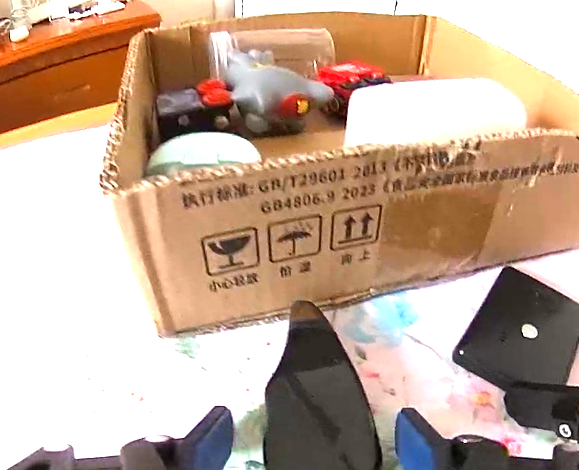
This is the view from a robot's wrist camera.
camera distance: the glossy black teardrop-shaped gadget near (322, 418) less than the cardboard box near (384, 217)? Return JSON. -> {"result": true}
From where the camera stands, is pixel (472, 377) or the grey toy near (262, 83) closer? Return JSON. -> {"result": "pixel (472, 377)"}
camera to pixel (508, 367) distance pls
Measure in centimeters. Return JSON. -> {"result_cm": 17.0}
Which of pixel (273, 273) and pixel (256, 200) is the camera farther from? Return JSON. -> {"result": "pixel (273, 273)"}
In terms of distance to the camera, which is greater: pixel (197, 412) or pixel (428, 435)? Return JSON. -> {"result": "pixel (197, 412)"}
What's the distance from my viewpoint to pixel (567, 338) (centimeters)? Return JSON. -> {"result_cm": 18.1}
